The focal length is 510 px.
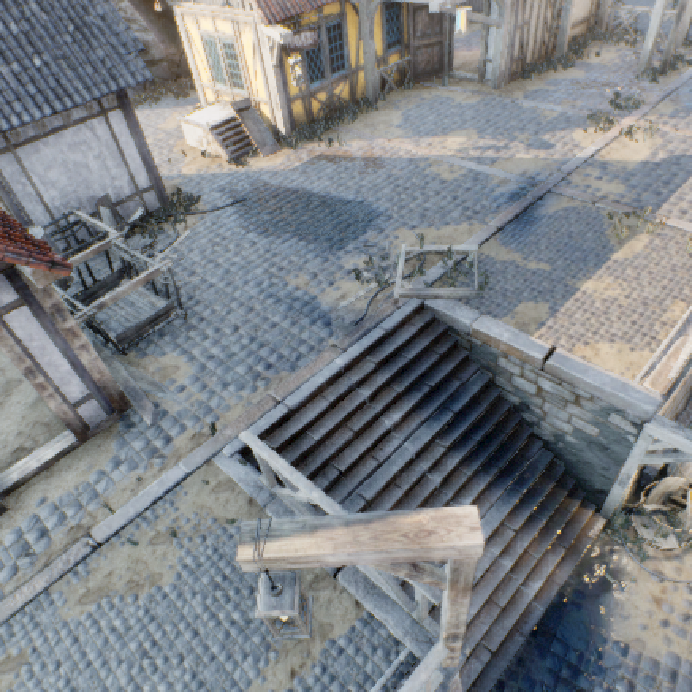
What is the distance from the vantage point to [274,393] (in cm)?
801

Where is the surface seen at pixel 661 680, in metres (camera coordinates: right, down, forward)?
(4.84, 5.14, 7.26)

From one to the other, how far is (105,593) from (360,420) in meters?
4.25

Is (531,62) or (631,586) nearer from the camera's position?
(631,586)

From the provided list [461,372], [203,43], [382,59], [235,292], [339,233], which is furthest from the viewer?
[382,59]

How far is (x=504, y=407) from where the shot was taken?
9161mm

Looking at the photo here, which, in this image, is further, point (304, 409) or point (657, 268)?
point (657, 268)

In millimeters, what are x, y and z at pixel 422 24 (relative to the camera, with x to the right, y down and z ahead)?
(2385, -9855, 16638)

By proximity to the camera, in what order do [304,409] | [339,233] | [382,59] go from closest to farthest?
[304,409] → [339,233] → [382,59]

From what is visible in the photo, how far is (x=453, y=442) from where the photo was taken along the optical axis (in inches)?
339

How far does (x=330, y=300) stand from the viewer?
31.8 ft

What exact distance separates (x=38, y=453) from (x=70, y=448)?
1.43ft

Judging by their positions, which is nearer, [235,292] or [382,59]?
[235,292]

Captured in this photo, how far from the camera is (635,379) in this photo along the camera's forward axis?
7.49 metres

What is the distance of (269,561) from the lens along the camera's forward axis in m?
3.03

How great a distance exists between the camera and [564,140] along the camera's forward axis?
44.1 feet

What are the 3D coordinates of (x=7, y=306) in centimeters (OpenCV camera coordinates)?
(-411, -44, 629)

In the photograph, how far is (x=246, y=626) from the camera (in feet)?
18.1

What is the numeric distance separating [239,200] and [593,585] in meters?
11.3

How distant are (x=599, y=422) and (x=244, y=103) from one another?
42.3ft

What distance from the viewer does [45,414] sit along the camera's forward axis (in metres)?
8.36

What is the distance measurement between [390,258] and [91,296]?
600cm

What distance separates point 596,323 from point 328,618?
20.7 feet
